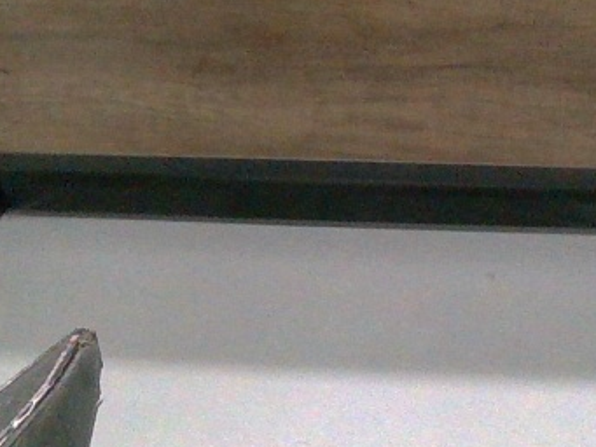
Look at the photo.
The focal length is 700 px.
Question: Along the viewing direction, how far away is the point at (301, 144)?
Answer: Roughly 977 millimetres

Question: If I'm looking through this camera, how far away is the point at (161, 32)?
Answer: Roughly 903 millimetres

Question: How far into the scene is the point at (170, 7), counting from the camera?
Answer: Roughly 884 millimetres

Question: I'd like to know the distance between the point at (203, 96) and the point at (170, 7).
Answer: Roughly 127 millimetres

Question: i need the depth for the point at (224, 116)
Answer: Roughly 964 millimetres

